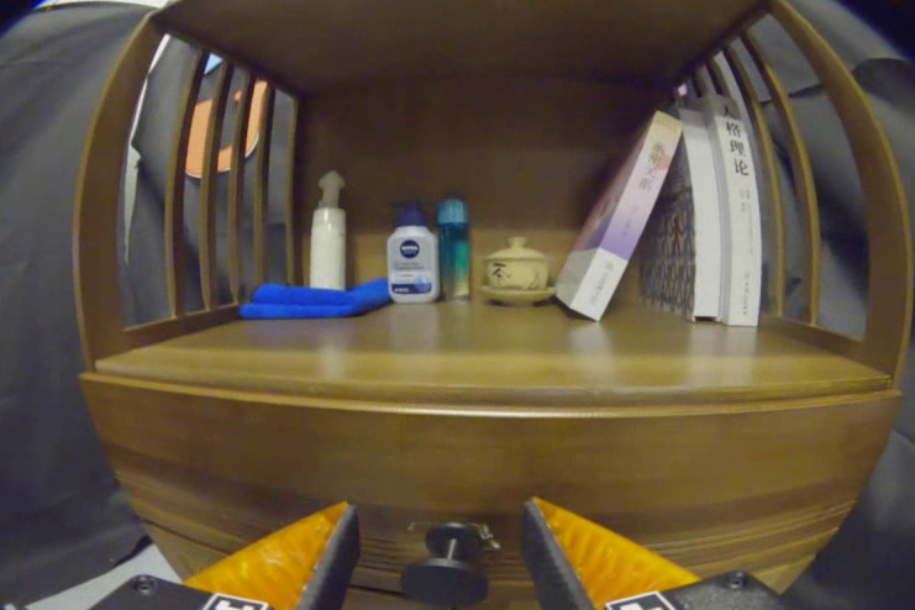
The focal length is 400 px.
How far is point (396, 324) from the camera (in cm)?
32.3
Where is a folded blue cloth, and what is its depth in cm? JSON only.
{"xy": [313, 299], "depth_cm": 37.5}
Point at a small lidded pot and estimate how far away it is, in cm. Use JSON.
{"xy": [516, 269], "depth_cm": 40.6}
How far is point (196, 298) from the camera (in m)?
0.344
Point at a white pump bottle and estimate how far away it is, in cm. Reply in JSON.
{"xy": [327, 233], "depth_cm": 45.9}
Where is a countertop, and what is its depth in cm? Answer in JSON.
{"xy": [498, 363], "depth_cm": 19.4}
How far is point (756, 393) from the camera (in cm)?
13.8
